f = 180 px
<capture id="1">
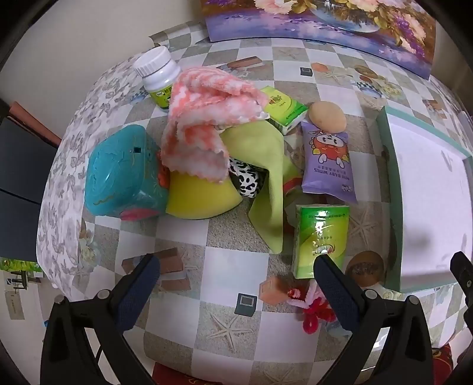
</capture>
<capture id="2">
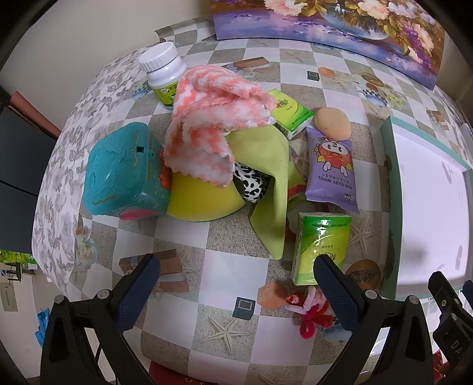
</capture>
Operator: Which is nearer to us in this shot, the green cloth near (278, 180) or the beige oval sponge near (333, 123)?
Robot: The green cloth is nearer.
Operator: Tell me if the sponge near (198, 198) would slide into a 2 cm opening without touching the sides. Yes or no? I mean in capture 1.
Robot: no
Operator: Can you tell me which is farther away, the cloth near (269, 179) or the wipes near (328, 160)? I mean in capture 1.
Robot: The wipes is more distant.
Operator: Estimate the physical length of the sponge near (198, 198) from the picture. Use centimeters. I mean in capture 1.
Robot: I'd guess 7.3 cm.
